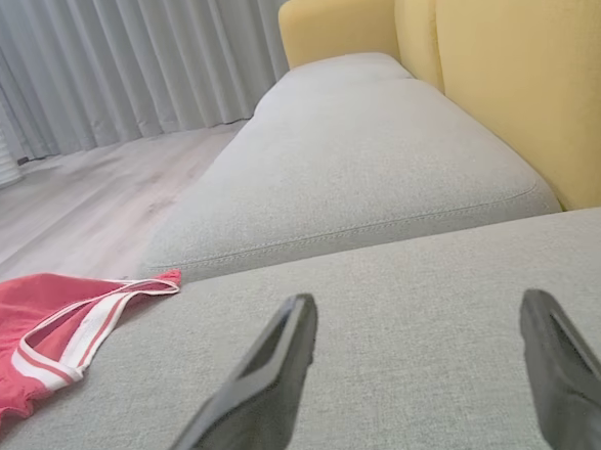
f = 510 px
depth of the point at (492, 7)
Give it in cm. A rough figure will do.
88
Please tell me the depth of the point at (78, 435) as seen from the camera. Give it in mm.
296
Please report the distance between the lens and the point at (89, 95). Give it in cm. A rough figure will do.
398
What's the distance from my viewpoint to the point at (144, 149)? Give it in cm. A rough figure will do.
359
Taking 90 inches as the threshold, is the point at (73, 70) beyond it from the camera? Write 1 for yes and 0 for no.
1
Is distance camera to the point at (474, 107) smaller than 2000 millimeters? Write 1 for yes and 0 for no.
1
